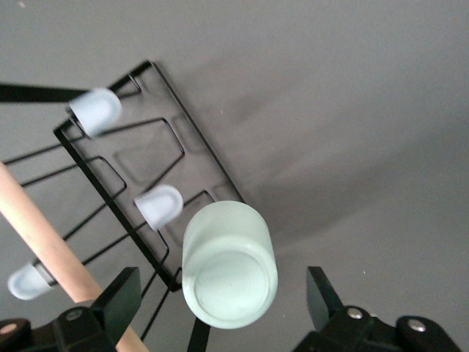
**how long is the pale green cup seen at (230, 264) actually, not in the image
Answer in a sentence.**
The actual length of the pale green cup seen at (230, 264) is close to 8.9 cm.

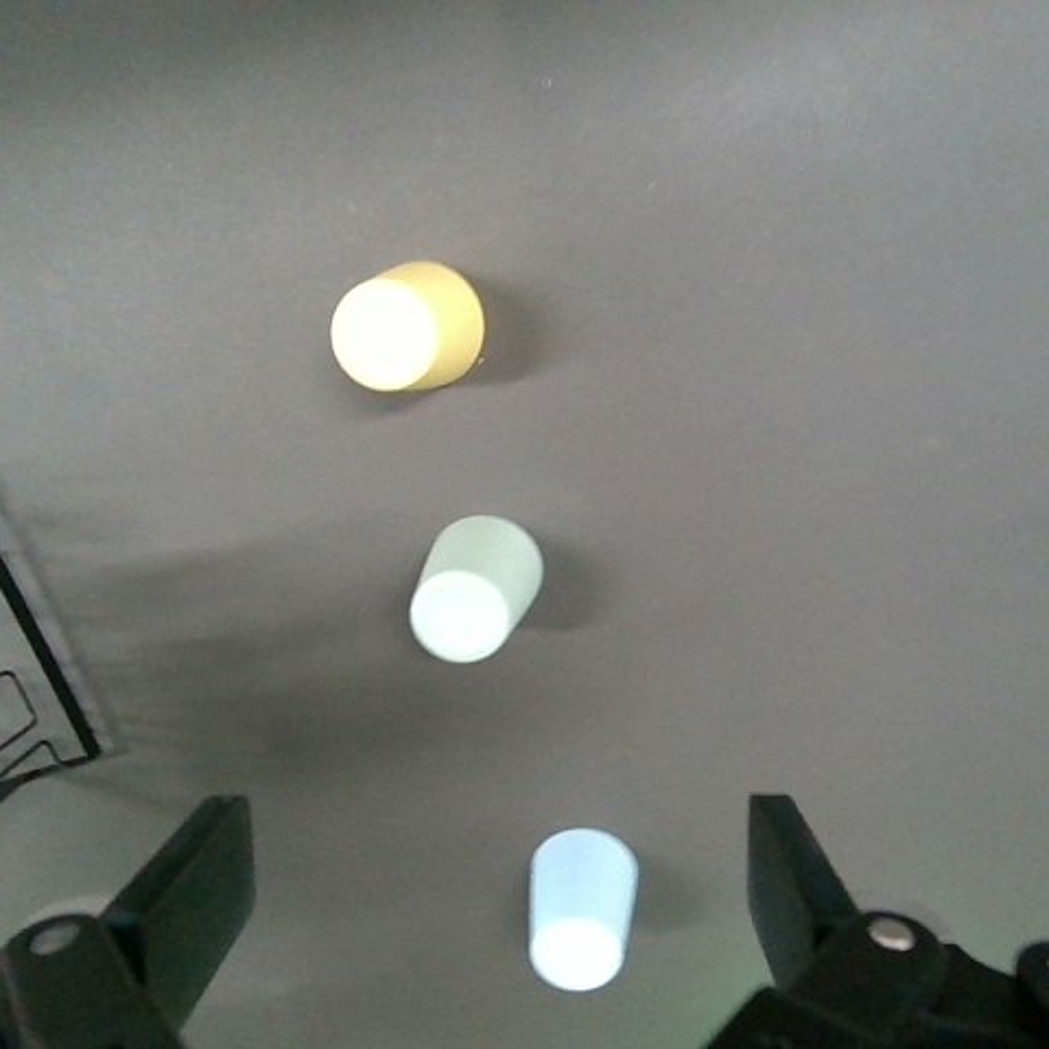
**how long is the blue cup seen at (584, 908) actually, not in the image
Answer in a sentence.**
The actual length of the blue cup seen at (584, 908) is close to 10.6 cm.

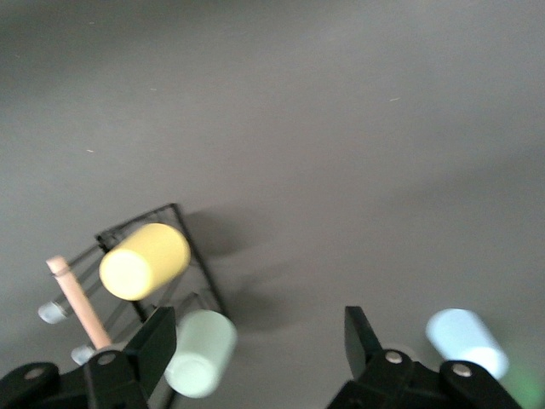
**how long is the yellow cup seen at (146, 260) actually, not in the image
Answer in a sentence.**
The actual length of the yellow cup seen at (146, 260) is close to 11.7 cm.

